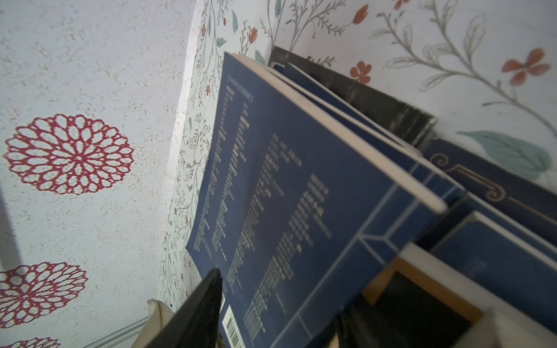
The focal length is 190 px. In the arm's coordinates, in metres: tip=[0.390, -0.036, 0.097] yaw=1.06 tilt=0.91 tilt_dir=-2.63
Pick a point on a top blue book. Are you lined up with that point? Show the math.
Top blue book: at (286, 195)
Where the gripper would land if lowered straight down: (282, 278)
Gap right in the image ≈ 0.004 m
Gap up in the image ≈ 0.040 m
Image right, in the arm's axes = (cos(yaw), sin(yaw)) = (cos(1.06), sin(1.06)) = (0.489, 0.872)
Image up, in the arm's axes = (-sin(yaw), cos(yaw)) = (-0.872, 0.489)
Move = gap right · image right + gap up · image up = 0.004 · (0.489, 0.872) + 0.040 · (-0.872, 0.489) = (-0.033, 0.023) m
Target = tip + move = (0.390, -0.036) + (-0.033, 0.023) = (0.357, -0.013) m
Distance to move = √((-0.033)² + 0.023²) = 0.040 m
Lined up (within 0.02 m)? 0.040 ≥ 0.02, so no
